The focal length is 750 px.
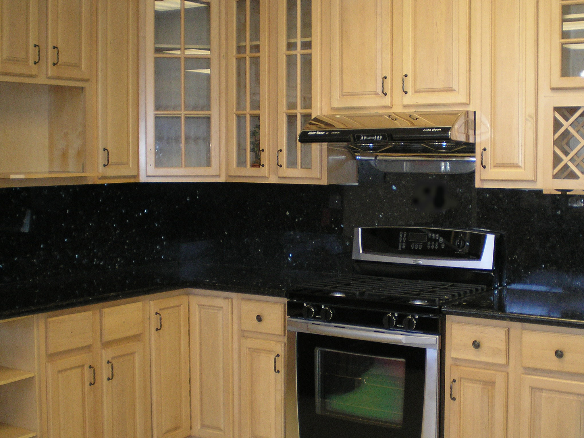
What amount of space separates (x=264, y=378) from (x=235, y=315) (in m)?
0.33

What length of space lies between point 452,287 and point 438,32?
3.76 feet

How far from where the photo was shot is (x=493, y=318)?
291 cm

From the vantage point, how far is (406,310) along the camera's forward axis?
308 cm

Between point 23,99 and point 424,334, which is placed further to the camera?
point 23,99

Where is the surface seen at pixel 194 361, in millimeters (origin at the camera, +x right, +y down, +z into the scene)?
(-484, 708, 3761)

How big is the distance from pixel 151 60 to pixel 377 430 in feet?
6.97

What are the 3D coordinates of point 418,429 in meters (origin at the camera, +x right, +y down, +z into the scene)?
(0.52, 0.87, 3.07)

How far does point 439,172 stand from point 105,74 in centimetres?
169

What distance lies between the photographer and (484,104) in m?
3.23

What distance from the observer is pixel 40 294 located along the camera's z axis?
337 cm

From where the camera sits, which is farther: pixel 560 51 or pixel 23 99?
pixel 23 99

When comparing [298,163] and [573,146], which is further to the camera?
[298,163]

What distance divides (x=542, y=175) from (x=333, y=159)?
1038mm

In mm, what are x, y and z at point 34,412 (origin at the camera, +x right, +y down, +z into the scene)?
(-1053, 796, 3137)

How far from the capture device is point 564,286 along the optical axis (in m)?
3.31

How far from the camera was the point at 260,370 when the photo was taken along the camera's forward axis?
3568 millimetres

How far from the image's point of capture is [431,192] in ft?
12.0

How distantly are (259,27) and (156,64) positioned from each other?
22.2 inches

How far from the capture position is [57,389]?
3198 millimetres

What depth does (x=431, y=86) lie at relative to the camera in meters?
3.34
